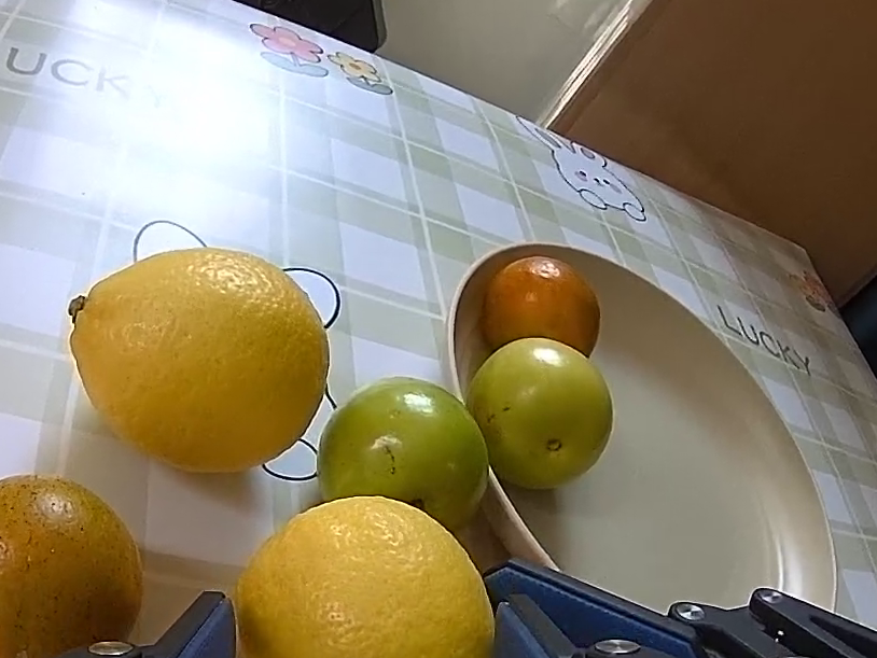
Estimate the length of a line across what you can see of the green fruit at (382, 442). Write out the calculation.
True size ≈ 4.4 cm
Opposite edges: (323, 428), (488, 467)
Size in pixels = sqrt((488 - 323)^2 + (467 - 428)^2) = 170 px
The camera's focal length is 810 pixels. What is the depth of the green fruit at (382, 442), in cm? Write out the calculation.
Depth = focal length * true size / size in pixels = 810 * 4.4 / 170 = 21.0 cm
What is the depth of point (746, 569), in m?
0.289
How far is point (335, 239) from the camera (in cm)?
29.6
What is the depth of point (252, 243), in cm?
27.3
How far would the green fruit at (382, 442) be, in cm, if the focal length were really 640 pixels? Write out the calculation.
Depth = focal length * true size / size in pixels = 640 * 4.4 / 170 = 16.6 cm
